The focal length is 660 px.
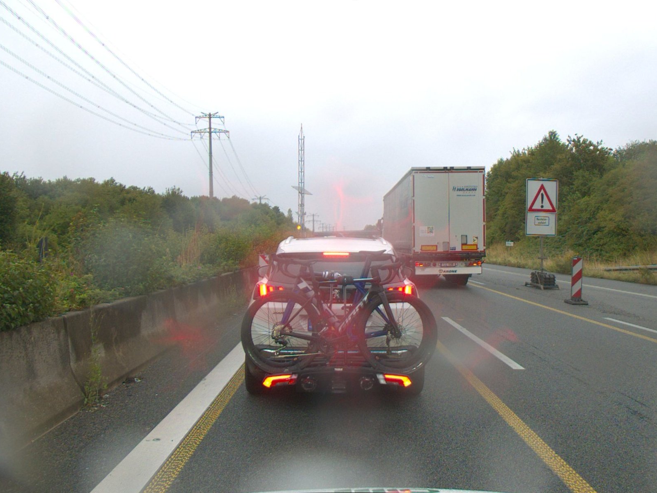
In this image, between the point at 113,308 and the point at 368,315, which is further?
the point at 113,308

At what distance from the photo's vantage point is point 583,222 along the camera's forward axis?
47287 mm

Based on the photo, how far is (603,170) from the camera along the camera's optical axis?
56.2m

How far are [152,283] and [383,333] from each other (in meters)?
4.27

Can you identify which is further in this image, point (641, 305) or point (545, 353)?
point (641, 305)

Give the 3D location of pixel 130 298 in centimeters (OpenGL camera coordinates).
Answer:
(-259, -64, -876)

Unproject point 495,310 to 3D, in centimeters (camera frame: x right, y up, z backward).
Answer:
(395, -144, -1557)

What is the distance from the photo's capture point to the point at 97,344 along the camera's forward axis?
6.56 m

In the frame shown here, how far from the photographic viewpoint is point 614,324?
42.0ft

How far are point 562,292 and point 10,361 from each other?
1898cm

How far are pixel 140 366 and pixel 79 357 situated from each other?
1.60 meters

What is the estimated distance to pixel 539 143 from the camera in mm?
66706

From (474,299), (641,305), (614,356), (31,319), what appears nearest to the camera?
(31,319)

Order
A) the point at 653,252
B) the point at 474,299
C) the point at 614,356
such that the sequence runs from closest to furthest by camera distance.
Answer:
the point at 614,356 < the point at 474,299 < the point at 653,252

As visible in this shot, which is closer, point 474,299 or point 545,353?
point 545,353

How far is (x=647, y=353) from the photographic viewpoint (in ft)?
30.7

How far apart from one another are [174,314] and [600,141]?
176 ft

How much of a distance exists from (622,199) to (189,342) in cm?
3800

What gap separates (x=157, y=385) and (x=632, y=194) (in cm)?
3976

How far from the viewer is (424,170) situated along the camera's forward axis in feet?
74.0

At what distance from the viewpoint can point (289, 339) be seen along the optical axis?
548 centimetres

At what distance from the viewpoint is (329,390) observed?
5.42 m

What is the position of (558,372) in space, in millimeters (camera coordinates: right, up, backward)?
(2770, -1445, -7890)
